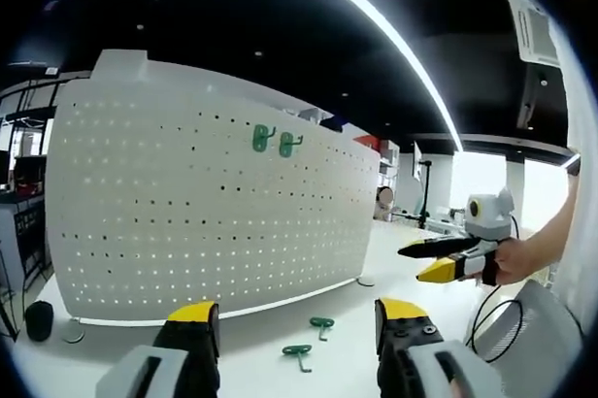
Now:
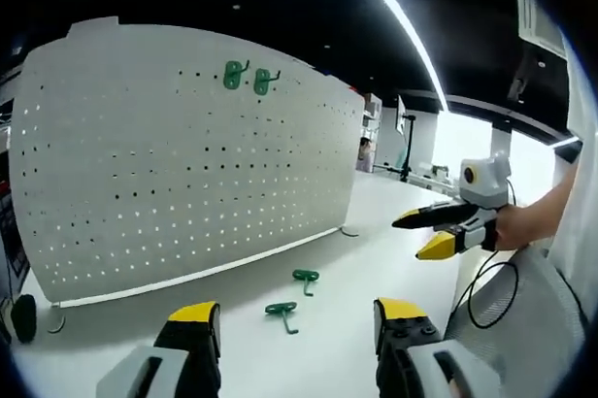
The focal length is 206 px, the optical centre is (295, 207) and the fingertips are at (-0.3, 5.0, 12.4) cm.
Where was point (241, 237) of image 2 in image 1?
[262, 282]
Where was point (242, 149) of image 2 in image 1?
[264, 200]
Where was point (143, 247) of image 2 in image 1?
[165, 285]
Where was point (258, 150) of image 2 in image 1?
[280, 202]
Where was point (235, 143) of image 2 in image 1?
[258, 195]
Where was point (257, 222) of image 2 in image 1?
[278, 269]
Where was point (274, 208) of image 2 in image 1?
[293, 255]
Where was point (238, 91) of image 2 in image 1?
[265, 153]
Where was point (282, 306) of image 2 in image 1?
[297, 348]
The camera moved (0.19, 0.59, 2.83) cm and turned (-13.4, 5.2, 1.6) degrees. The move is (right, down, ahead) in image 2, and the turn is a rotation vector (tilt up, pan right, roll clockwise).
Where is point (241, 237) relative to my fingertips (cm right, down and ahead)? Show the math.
In image 1: (262, 282)
Lens distortion: small
With the camera's turn undone = (262, 282) rotated by (13.4, -5.2, -1.6) degrees = (246, 233)
Disparity in x = 246 - 241 = 5 px, too small to triangulate
Estimated depth: about 34.5 cm
Right of the camera: about -9.3 cm
Down from the camera: about 5.1 cm
Offset = (right, down, depth) - fingertips = (-9.3, 5.1, 34.5) - (-0.3, 5.0, 12.4) = (-9.0, 0.1, 22.1) cm
Between the fingers? no
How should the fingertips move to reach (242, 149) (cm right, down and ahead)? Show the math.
In image 1: (264, 200)
Lens distortion: small
With the camera's turn undone = (264, 200) rotated by (13.4, -5.2, -1.6) degrees = (242, 151)
Disparity in y = 151 - 149 = 2 px, too small to triangulate
Estimated depth: about 29.4 cm
Right of the camera: about -8.0 cm
Down from the camera: about -8.9 cm
Offset = (right, down, depth) - fingertips = (-8.0, -8.9, 29.4) - (-0.3, 5.0, 12.4) = (-7.7, -13.9, 17.0) cm
Between the fingers? no
